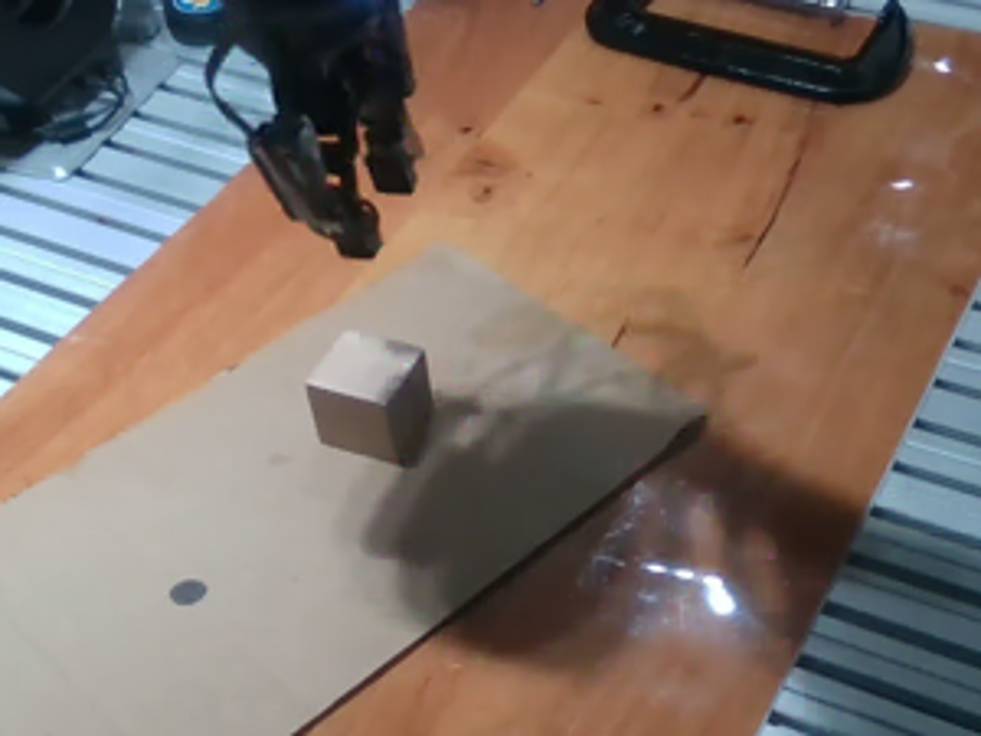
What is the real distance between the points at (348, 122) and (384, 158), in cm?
8.0
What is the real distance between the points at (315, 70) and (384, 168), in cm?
11.3
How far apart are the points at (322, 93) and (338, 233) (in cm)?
8.0
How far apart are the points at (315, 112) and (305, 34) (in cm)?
4.4
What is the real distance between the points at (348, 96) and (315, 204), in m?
0.057
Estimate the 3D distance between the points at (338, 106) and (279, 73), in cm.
3.7
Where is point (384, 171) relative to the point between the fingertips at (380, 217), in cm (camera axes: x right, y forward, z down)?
0.0, 1.1, -2.9
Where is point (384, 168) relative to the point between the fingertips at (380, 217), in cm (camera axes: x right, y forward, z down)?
0.1, 0.9, -3.0
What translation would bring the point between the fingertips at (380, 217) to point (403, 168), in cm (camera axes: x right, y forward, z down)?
1.3, 0.4, -2.9
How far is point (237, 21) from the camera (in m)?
0.729
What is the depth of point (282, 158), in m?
0.744
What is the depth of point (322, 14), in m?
0.722
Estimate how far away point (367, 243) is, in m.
0.822
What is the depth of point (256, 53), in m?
0.739
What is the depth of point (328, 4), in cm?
72.0
